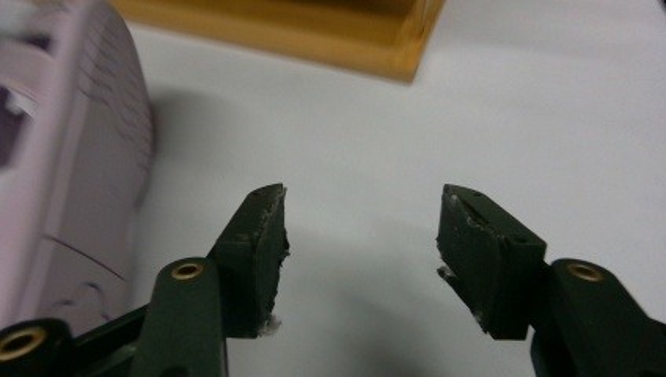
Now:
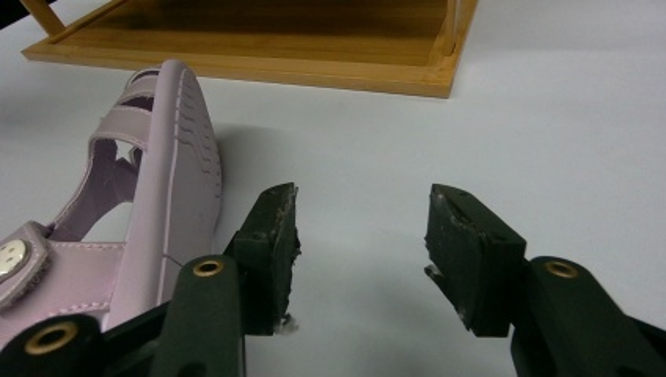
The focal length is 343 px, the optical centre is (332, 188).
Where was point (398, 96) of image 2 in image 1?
[359, 76]
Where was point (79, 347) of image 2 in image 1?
on the gripper
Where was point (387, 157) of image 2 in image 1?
[341, 141]
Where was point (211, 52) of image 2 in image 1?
[156, 2]
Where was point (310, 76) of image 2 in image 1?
[266, 43]
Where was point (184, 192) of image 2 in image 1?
[90, 160]
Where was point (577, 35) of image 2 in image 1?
[542, 36]
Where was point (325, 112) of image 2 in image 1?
[280, 85]
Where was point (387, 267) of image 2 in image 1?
[329, 262]
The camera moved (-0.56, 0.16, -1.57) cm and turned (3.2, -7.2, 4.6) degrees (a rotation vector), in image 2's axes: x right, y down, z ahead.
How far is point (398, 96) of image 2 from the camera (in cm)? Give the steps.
Match in image 1: (359, 76)
Lens distortion: small
Corrected for the turn = (359, 76) rotated by (-3.2, 7.2, -4.6) degrees = (394, 92)
Parallax in x = 394 - 398 = -4 px, too small to triangulate
Estimated depth ~ 22.6 cm
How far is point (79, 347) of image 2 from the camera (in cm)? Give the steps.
Match in image 1: it moves with the camera, so can't triangulate
Estimated depth ~ 5.1 cm
